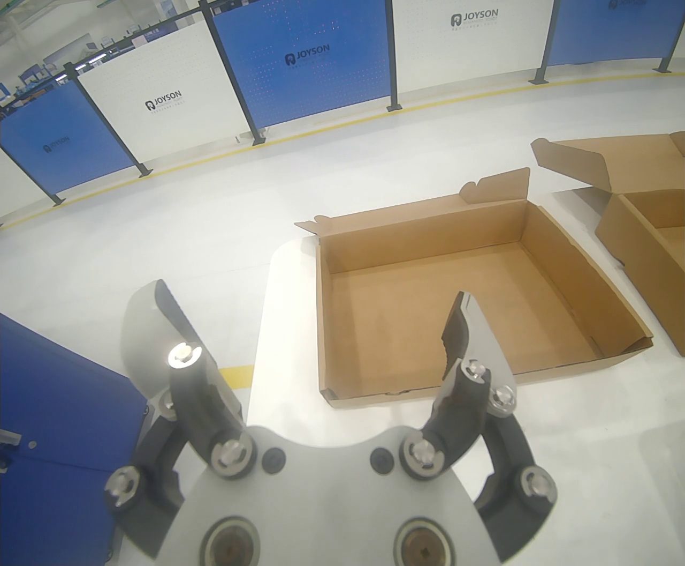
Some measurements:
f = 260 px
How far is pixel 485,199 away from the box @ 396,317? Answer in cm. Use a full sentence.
Measured point to point, pixel 485,199 and the box @ 396,317 are 28.1 cm apart.
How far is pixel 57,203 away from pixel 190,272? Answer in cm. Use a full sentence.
Measured point to point, pixel 57,203 and pixel 190,272 are 337.2 cm apart.
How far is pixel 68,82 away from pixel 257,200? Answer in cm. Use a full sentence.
Measured point to point, pixel 68,82 and pixel 257,200 are 229.0 cm apart.
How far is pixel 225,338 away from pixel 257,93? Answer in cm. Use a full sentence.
Measured point to point, pixel 225,338 and pixel 257,93 are 250.1 cm apart.
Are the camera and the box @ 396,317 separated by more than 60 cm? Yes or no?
No.
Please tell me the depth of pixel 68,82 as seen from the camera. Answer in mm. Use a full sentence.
The camera sees pixel 68,82 at a depth of 2145 mm.
